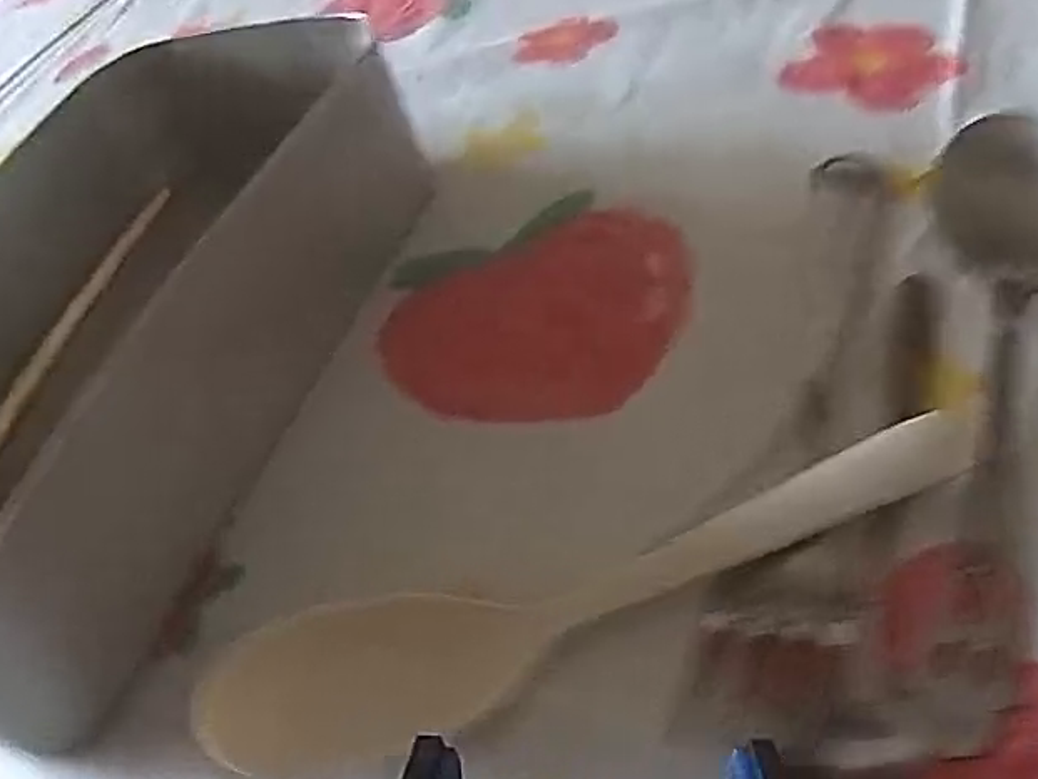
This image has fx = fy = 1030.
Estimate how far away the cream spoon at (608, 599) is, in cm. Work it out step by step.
Physical size ≈ 13.7 cm
Edge pixels: (192, 733), (851, 521)
Size in the image = √((851 − 192)² + (733 − 521)²) = 692 px
Depth = focal length × physical size ÷ size in the image = 1030 × 13.7 ÷ 692 = 20.4 cm
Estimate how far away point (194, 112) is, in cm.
30.8
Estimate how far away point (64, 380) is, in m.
0.279
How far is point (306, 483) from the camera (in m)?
0.232
